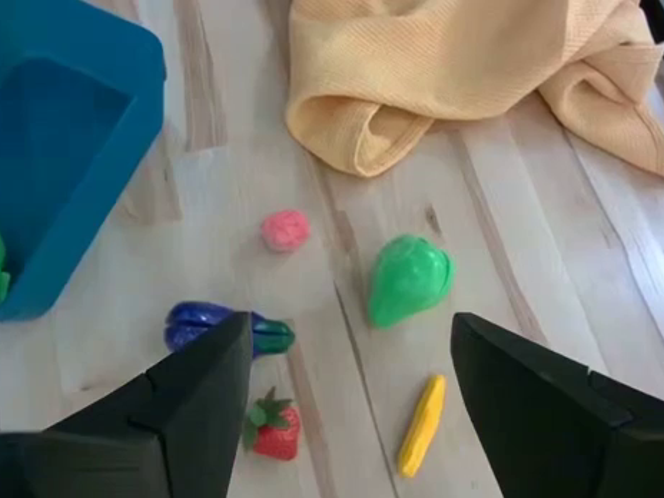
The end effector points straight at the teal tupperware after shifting 219 millimeters left and 18 millimeters up.
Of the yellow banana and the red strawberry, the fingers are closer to the red strawberry.
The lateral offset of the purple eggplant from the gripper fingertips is 82 millimeters left.
